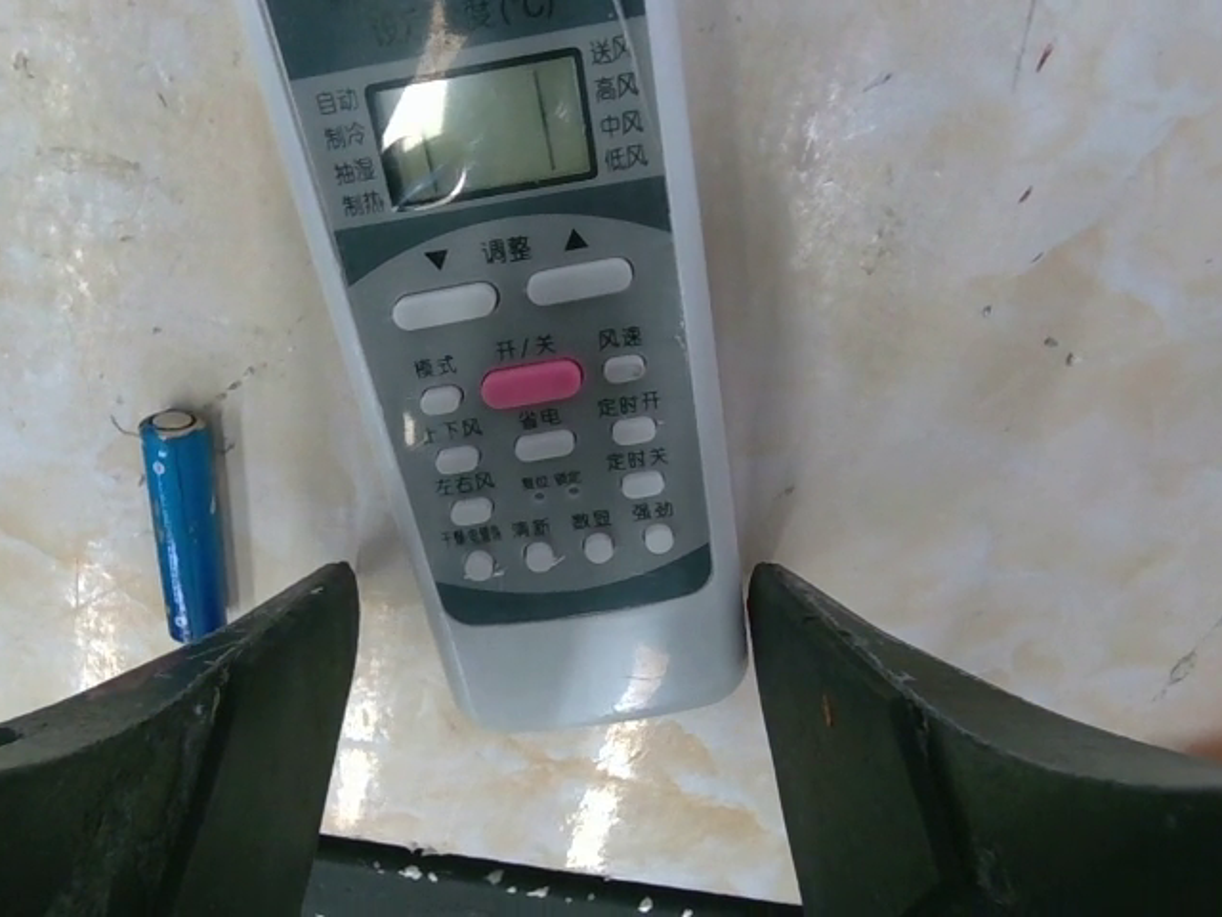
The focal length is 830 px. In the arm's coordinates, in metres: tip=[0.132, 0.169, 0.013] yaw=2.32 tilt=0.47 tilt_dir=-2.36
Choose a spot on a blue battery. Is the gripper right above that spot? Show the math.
Blue battery: pixel (178, 444)
Spot straight below the gripper: (553, 578)
Gap right in the picture ≈ -0.060 m
Gap up in the picture ≈ 0.028 m
Picture right, in the arm's axes = (cos(yaw), sin(yaw)) = (cos(2.32), sin(2.32)) = (-0.681, 0.732)
Picture up, in the arm's axes = (-sin(yaw), cos(yaw)) = (-0.732, -0.681)
Move = gap right × picture right + gap up × picture up = -0.060 × (-0.681, 0.732) + 0.028 × (-0.732, -0.681) = (0.020, -0.063) m
Goal = tip + move = (0.132, 0.169) + (0.020, -0.063) = (0.152, 0.106) m
Distance to move = √(0.020² + (-0.063)²) = 0.066 m
Lined up (within 0.02 m)? 0.066 ≥ 0.02, so no
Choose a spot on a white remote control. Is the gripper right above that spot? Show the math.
White remote control: pixel (482, 115)
Spot straight below the gripper: (553, 578)
Gap right in the picture ≈ -0.008 m
Gap up in the picture ≈ 0.077 m
Picture right, in the arm's axes = (cos(yaw), sin(yaw)) = (cos(2.32), sin(2.32)) = (-0.681, 0.732)
Picture up, in the arm's axes = (-sin(yaw), cos(yaw)) = (-0.732, -0.681)
Move = gap right × picture right + gap up × picture up = -0.008 × (-0.681, 0.732) + 0.077 × (-0.732, -0.681) = (-0.051, -0.058) m
Goal = tip + move = (0.132, 0.169) + (-0.051, -0.058) = (0.081, 0.111) m
Distance to move = √((-0.051)² + (-0.058)²) = 0.077 m
Lined up (within 0.02 m)? 0.077 ≥ 0.02, so no
